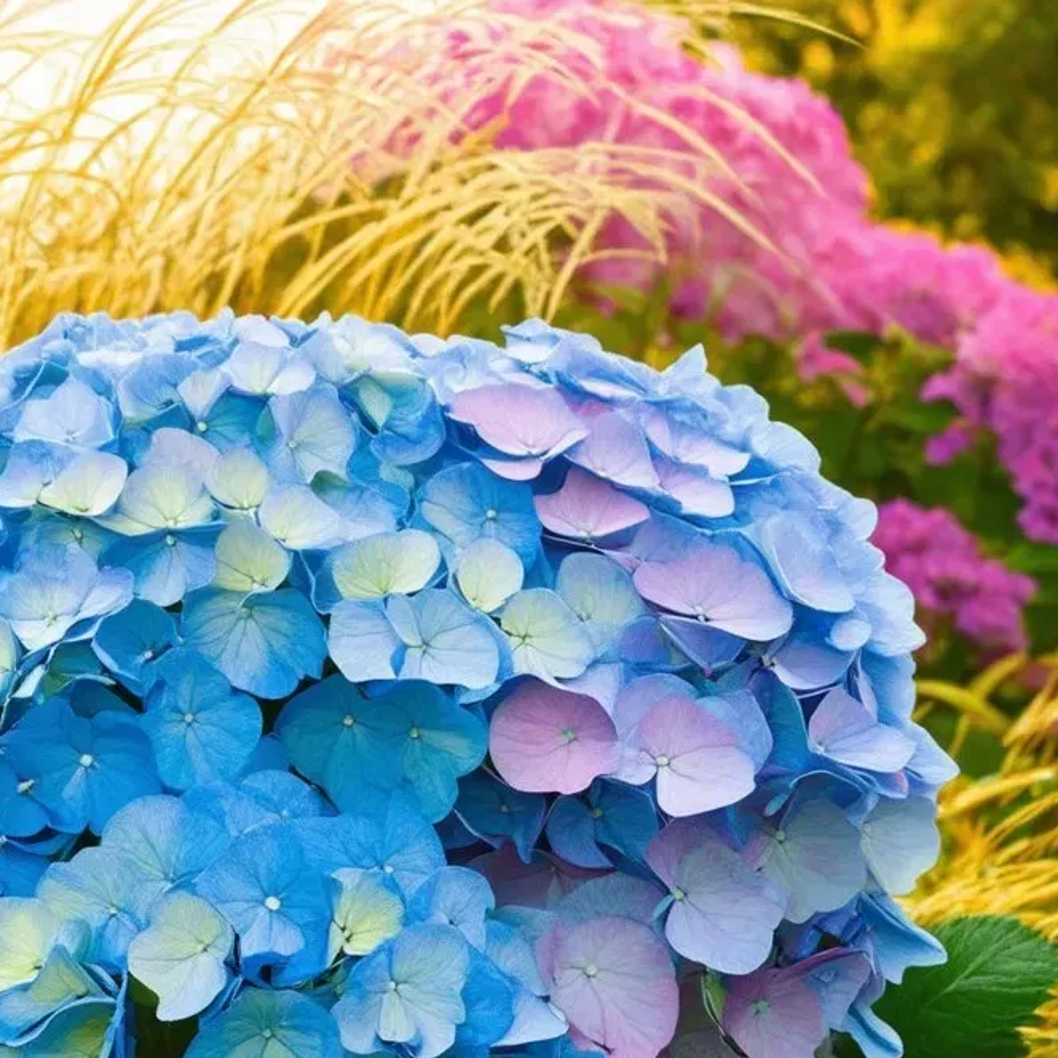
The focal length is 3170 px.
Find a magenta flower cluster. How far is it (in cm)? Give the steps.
Position in the image: (953, 575)
Opposite edges: (880, 506), (1023, 642)
Size in pixels = √((1023 - 880)² + (642 - 506)²) = 197 px
Real size ≈ 7.2 cm
Distance = focal length · real size / size in pixels = 3170 · 7.2 / 197 = 115.9 cm
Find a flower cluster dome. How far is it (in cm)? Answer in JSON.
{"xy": [318, 805], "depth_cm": 56.7}
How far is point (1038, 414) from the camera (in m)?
1.22
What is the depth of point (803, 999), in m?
0.59
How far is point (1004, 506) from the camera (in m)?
1.24
